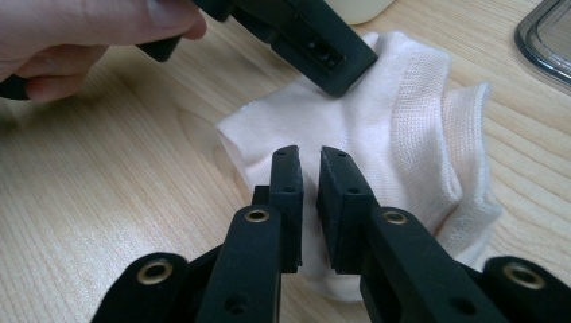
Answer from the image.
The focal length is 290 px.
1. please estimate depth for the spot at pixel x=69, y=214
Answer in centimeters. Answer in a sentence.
I'd say 12.0 centimeters.
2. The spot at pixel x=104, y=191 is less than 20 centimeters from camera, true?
Yes.
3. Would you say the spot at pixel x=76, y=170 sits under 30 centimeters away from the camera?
Yes.
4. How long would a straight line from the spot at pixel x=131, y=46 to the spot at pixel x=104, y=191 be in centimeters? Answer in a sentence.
They're about 9.5 centimeters apart.
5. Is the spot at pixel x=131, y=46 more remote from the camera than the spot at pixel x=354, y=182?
Yes.
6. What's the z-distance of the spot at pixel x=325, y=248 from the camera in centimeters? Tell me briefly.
9.0 centimeters, roughly.
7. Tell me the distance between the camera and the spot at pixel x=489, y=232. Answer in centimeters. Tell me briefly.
9.6 centimeters, roughly.
